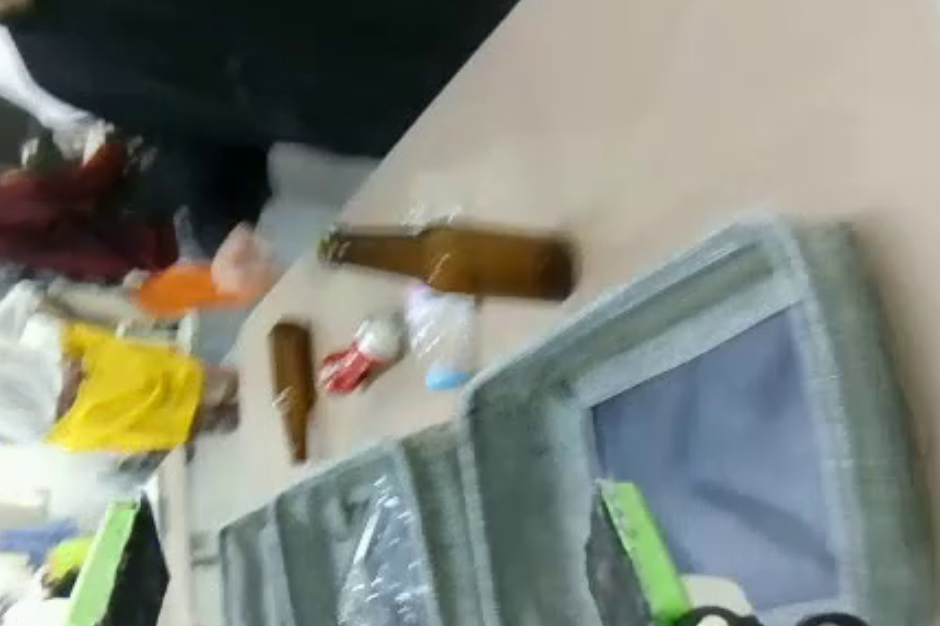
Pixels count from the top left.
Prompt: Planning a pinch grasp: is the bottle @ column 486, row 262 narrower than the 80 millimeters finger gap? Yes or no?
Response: Yes

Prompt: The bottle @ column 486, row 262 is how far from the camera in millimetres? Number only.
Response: 546

